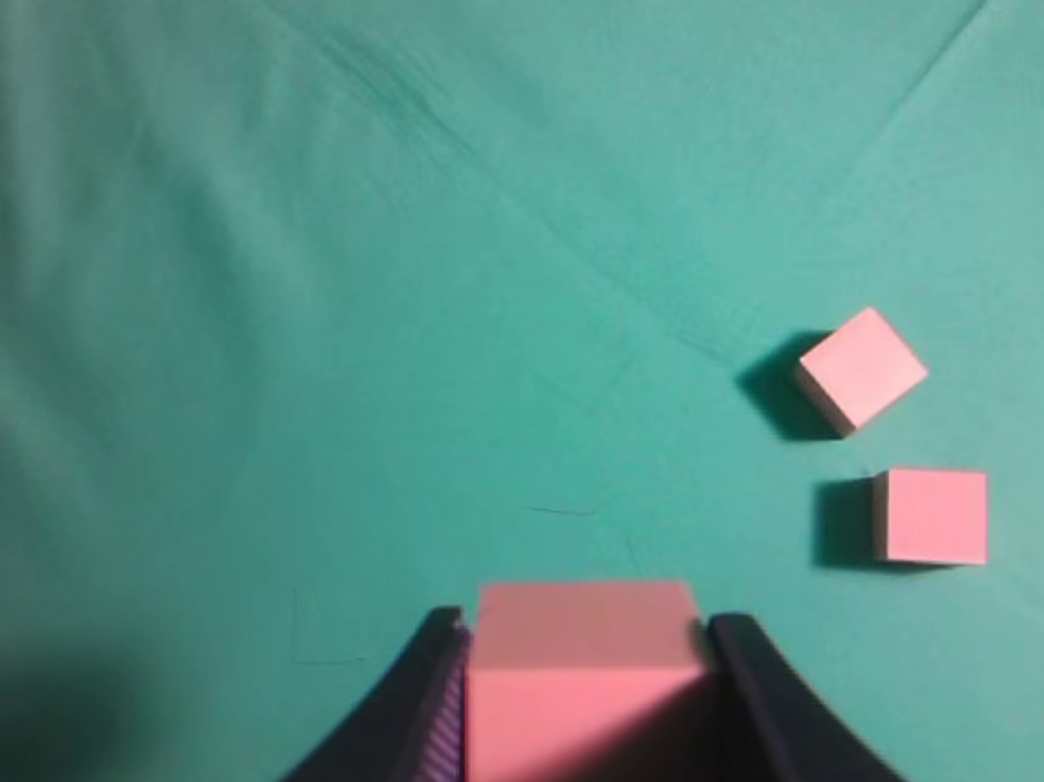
<question>How wide must the gripper open to fit around the pink cube at (862, 367)?
A. 7.6 cm
B. 16.2 cm
C. 1.7 cm
D. 3.6 cm</question>
<answer>D.</answer>
<question>Could you estimate how far the pink cube at (862, 367) is from the camera?
A. 30.3 cm
B. 50.8 cm</question>
<answer>A.</answer>
